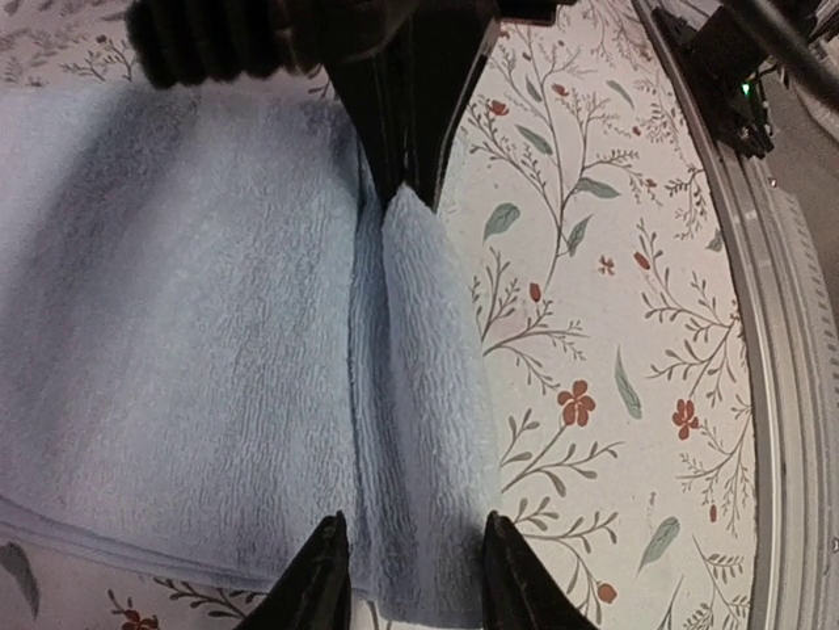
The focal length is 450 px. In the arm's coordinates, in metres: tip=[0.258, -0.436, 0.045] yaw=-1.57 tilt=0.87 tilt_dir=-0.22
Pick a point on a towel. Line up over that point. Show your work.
Towel: pixel (240, 347)
Going straight down, the gripper lands at: (391, 523)
Offset right in the image ≈ -0.049 m
Offset up in the image ≈ 0.051 m
Image right, in the arm's axes = (cos(yaw), sin(yaw)) = (cos(-1.57), sin(-1.57)) = (0.001, -1.000)
Image up, in the arm's axes = (-sin(yaw), cos(yaw)) = (1.000, 0.001)
Move = offset right × image right + offset up × image up = -0.049 × (0.001, -1.000) + 0.051 × (1.000, 0.001) = (0.051, 0.049) m
Goal = tip + move = (0.258, -0.436) + (0.051, 0.049) = (0.309, -0.387) m
Length of the move = √(0.051² + 0.049²) = 0.071 m
Already lined up (within 0.02 m)? 0.071 ≥ 0.02, so no
